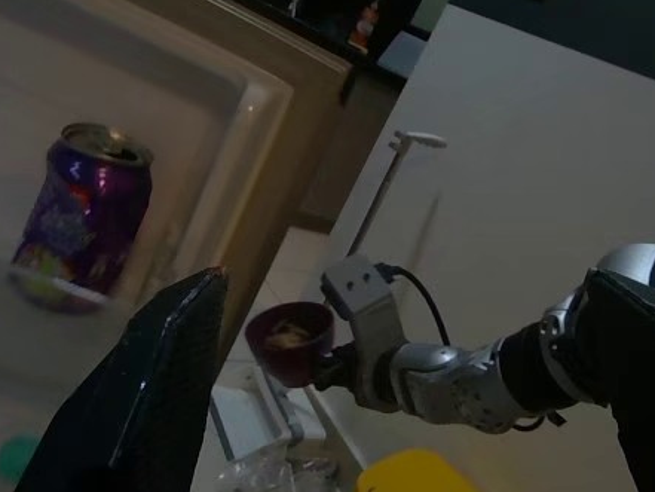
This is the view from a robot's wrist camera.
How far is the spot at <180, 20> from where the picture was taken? 37.9 centimeters
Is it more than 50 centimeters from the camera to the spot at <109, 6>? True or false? false
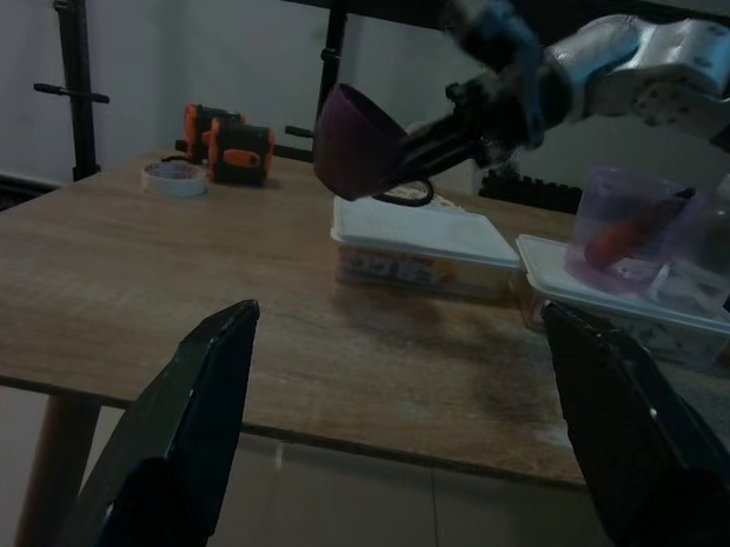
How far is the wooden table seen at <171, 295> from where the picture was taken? 39.5 centimeters
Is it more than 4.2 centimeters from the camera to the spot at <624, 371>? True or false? true
